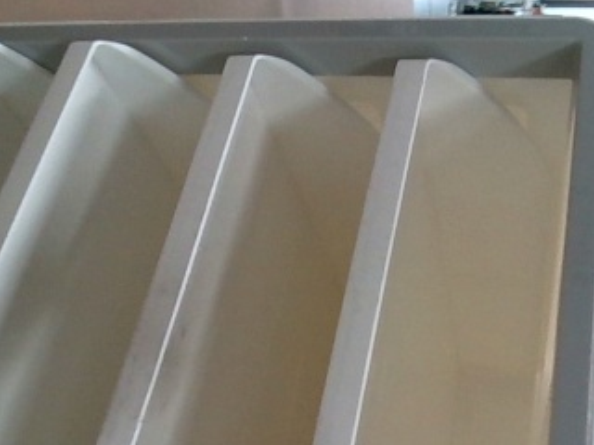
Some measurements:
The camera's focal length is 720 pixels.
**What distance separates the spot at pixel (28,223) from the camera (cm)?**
about 27.2 cm

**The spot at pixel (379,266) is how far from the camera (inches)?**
about 8.9 in

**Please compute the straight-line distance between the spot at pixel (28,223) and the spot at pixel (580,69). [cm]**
about 20.4 cm

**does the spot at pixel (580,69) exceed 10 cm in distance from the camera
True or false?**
true

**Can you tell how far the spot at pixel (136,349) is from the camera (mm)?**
about 228 mm

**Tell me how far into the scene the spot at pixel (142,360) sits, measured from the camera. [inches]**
about 8.9 in

